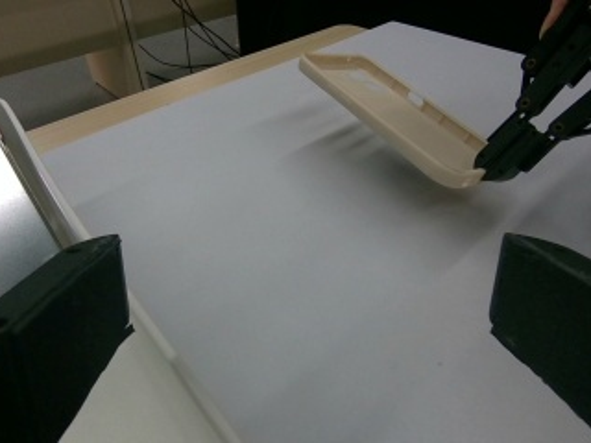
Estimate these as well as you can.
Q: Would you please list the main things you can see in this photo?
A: I can see a beige phone case, a second black gripper holding it, a white tray-like object, a table with a pale surface, some cables, and the dark jaws of the near gripper.
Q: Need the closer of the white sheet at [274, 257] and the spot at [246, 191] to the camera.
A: The nearer to the camera, of the white sheet at [274, 257] and the spot at [246, 191], is the white sheet at [274, 257].
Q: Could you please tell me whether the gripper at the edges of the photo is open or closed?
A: It is open.
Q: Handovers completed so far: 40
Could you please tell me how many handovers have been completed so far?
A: So far, 40 handovers have been completed.
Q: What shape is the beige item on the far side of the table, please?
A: It is a shallow rectangle with rounded corners and raised edges.
